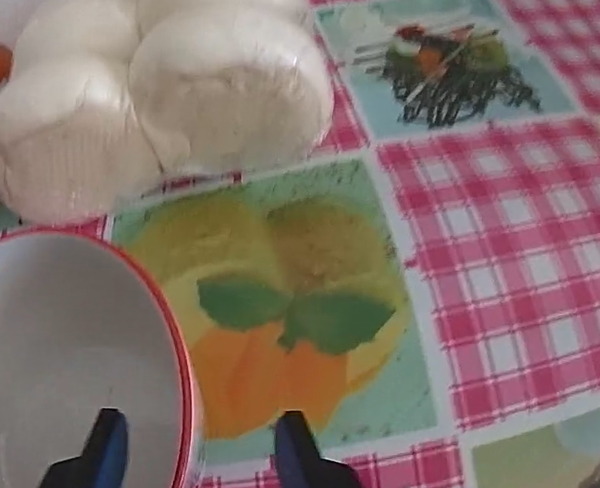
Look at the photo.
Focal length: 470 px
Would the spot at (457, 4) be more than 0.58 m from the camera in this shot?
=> No.
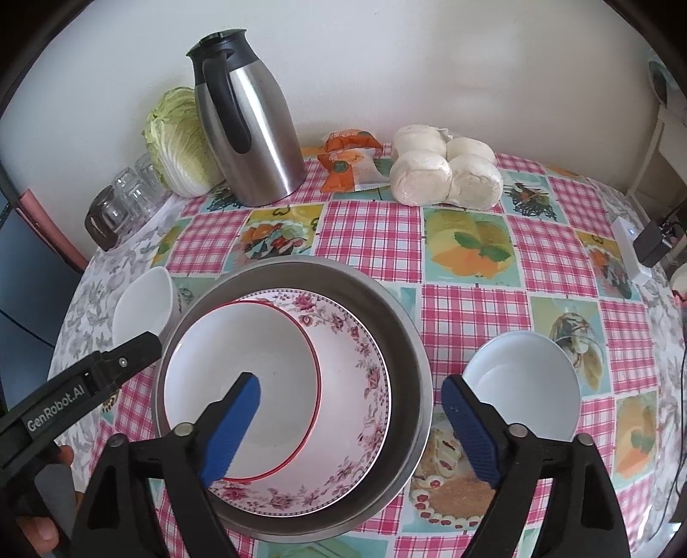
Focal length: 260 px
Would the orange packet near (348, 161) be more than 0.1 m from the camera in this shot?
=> Yes.
